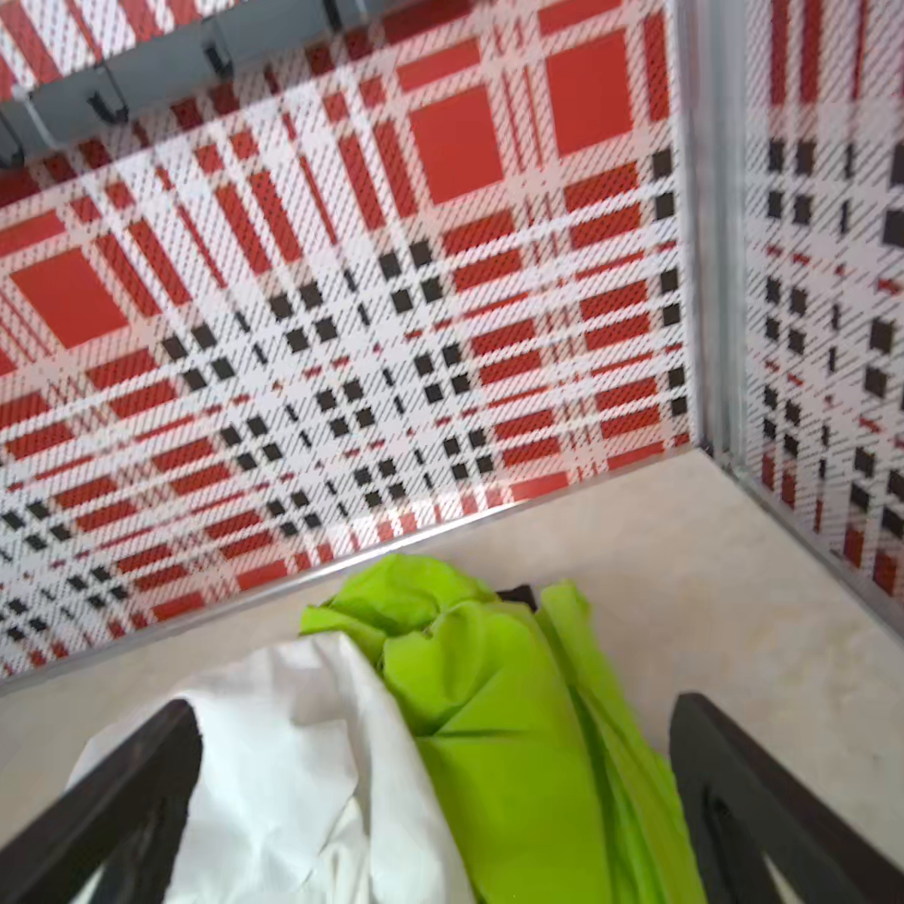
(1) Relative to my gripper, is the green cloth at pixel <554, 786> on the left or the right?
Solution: Right.
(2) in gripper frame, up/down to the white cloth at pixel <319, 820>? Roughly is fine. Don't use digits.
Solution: Down by seventeen centimetres.
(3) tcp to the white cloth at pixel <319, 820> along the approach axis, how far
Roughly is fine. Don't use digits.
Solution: Eight centimetres.
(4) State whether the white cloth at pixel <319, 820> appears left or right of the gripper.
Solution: Left.
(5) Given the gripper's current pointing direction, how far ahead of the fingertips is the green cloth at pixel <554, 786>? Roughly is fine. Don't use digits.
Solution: Eight centimetres.
